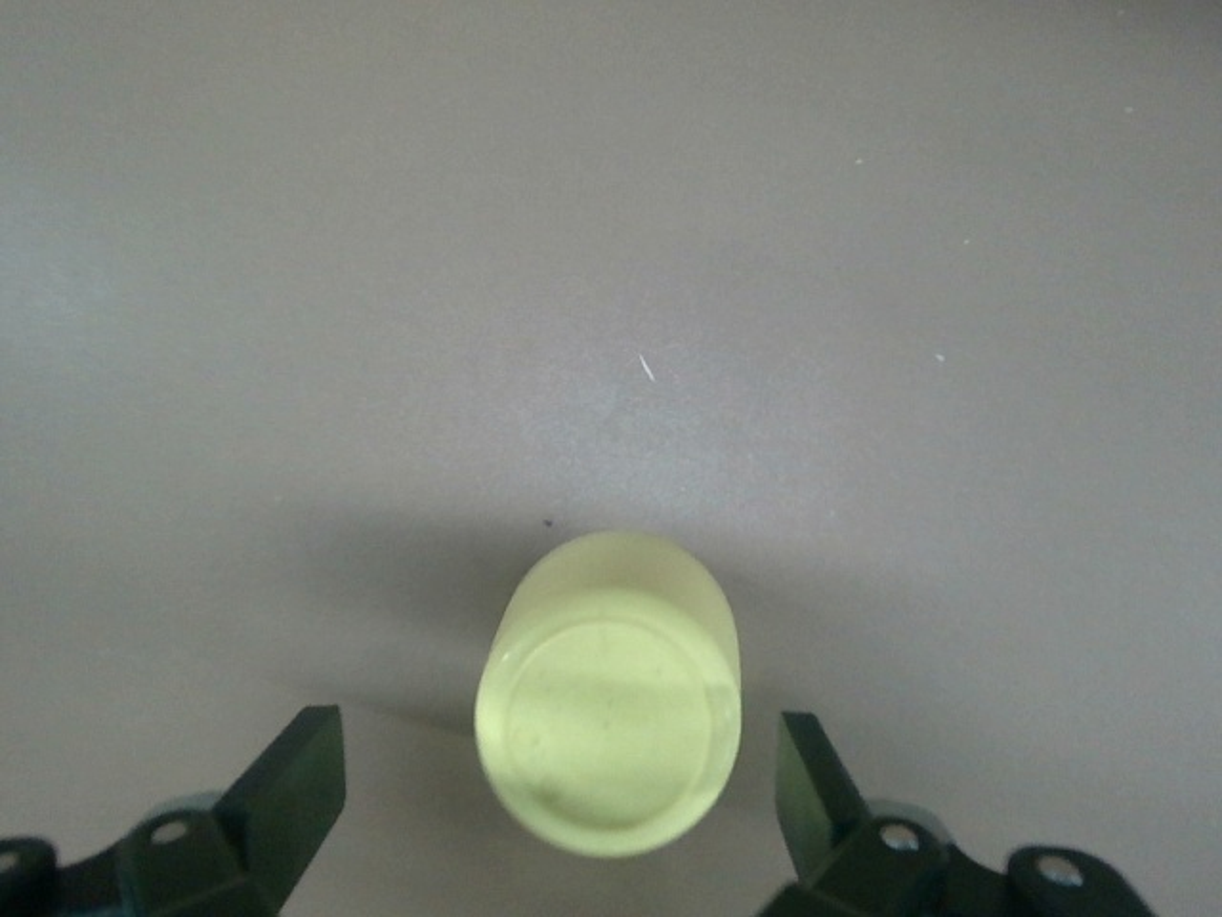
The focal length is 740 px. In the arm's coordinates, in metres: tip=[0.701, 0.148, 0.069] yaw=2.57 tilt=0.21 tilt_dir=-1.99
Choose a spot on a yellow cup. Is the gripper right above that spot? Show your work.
Yellow cup: pixel (608, 705)
Spot straight below the gripper: (567, 730)
Gap right in the picture ≈ 0.010 m
Gap up in the picture ≈ 0.007 m
Picture right, in the arm's axes = (cos(yaw), sin(yaw)) = (cos(2.57), sin(2.57)) = (-0.841, 0.541)
Picture up, in the arm's axes = (-sin(yaw), cos(yaw)) = (-0.541, -0.841)
Move = gap right × picture right + gap up × picture up = 0.010 × (-0.841, 0.541) + 0.007 × (-0.541, -0.841) = (-0.012, 0.000) m
New position = tip + move = (0.701, 0.148) + (-0.012, 0.000) = (0.689, 0.148) m
Distance to move = √((-0.012)² + 0.000²) = 0.012 m
Lined up (within 0.02 m)? 0.012 < 0.02, so yes
